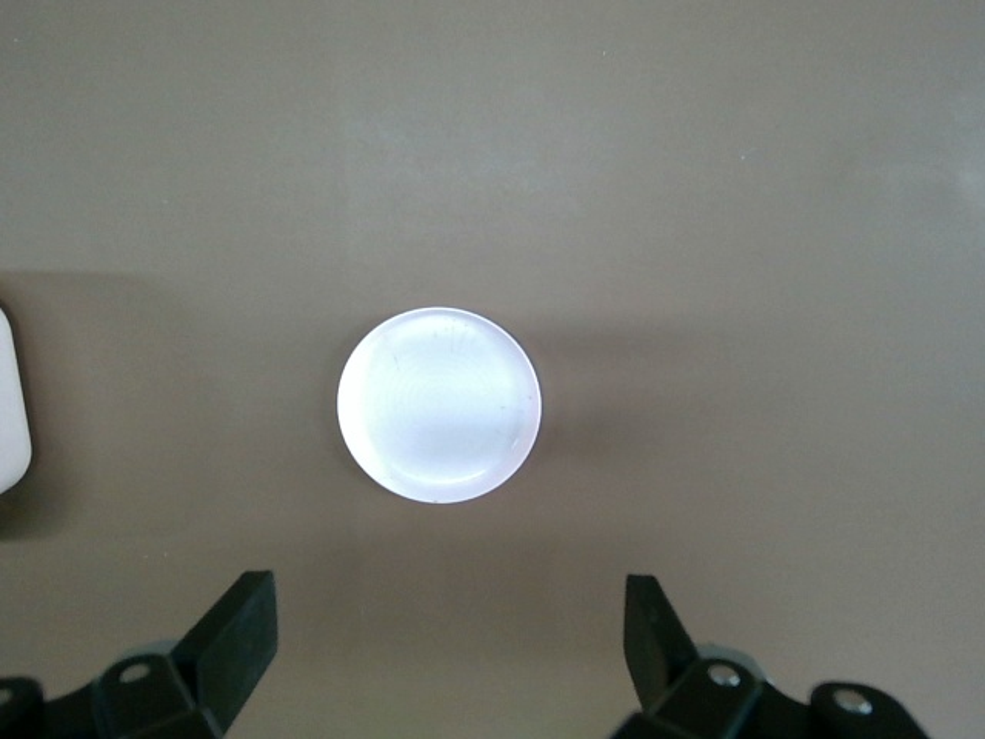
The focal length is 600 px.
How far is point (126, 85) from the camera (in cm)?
49.5
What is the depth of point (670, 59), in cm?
49.8
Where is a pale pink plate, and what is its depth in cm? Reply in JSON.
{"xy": [439, 404], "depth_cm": 55.7}
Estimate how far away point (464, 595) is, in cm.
60.0
